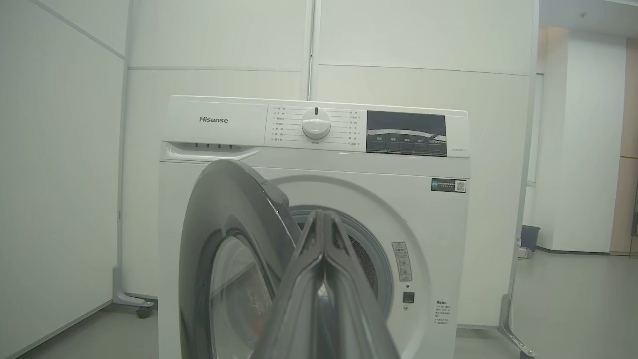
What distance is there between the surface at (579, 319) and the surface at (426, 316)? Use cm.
151.7 cm
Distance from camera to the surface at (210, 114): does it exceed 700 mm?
no
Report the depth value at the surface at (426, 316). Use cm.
45.0 cm
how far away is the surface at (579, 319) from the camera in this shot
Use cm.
123.7 cm
